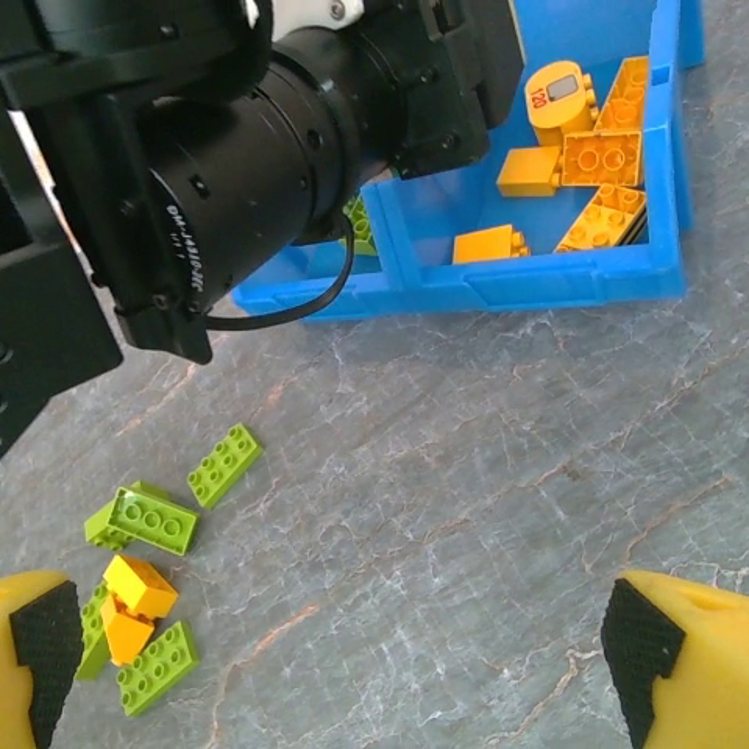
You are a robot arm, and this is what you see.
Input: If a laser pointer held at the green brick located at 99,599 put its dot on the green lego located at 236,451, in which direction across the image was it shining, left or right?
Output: right
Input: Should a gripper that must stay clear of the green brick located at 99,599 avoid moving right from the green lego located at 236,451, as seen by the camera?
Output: no
